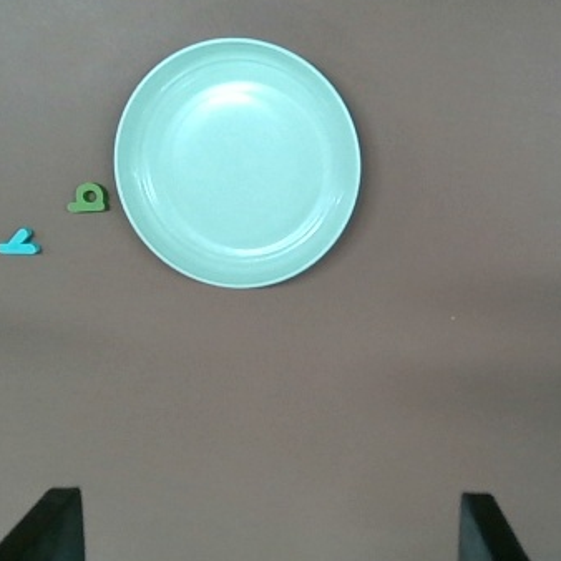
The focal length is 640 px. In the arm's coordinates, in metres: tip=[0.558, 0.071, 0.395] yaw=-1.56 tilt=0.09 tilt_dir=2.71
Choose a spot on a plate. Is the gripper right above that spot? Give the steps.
Plate: at (236, 138)
Spot straight below the gripper: (320, 254)
Offset right in the image ≈ -0.069 m
Offset up in the image ≈ 0.095 m
Image right, in the arm's axes = (cos(yaw), sin(yaw)) = (cos(-1.56), sin(-1.56)) = (0.011, -1.000)
Image up, in the arm's axes = (-sin(yaw), cos(yaw)) = (1.000, 0.011)
Move = offset right × image right + offset up × image up = -0.069 × (0.011, -1.000) + 0.095 × (1.000, 0.011) = (0.094, 0.070) m
New position = tip + move = (0.558, 0.071) + (0.094, 0.070) = (0.652, 0.141) m
Length of the move = √(0.094² + 0.070²) = 0.117 m
Lined up (within 0.02 m)? 0.117 ≥ 0.02, so no
